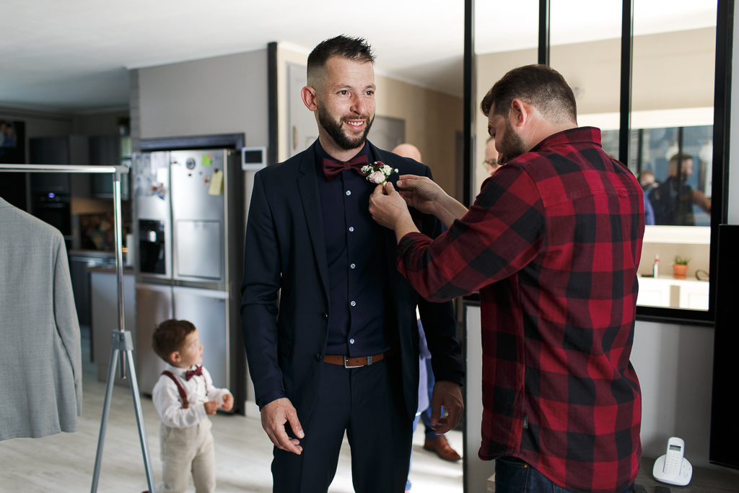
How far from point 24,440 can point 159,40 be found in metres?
2.81

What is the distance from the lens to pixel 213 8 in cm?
310

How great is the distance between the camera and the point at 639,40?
4.30 meters

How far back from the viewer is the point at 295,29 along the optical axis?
3.55 m

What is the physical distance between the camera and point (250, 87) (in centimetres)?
400

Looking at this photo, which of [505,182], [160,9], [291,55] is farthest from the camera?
[291,55]

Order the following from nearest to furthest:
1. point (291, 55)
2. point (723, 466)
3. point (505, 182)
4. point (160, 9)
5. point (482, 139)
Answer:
point (505, 182), point (723, 466), point (160, 9), point (291, 55), point (482, 139)

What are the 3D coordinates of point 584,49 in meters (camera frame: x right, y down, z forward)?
(1.68, -1.54, 4.33)

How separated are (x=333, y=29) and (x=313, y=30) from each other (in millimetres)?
128

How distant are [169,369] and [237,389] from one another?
151 cm

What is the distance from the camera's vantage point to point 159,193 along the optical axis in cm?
425

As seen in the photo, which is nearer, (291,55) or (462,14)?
(462,14)

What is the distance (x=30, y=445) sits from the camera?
350 cm

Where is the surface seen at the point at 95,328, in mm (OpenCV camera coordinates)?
(-2379, 708, 4812)

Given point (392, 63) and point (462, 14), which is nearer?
point (462, 14)

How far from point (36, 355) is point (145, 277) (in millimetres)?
2469

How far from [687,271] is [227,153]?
3582 mm

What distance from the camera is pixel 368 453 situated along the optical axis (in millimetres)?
1398

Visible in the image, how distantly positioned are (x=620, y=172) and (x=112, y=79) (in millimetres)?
5290

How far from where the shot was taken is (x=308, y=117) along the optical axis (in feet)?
13.5

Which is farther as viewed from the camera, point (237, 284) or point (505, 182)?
point (237, 284)

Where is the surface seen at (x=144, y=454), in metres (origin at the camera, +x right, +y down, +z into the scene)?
(-0.89, 0.82, 2.19)

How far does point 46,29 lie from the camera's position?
355 centimetres
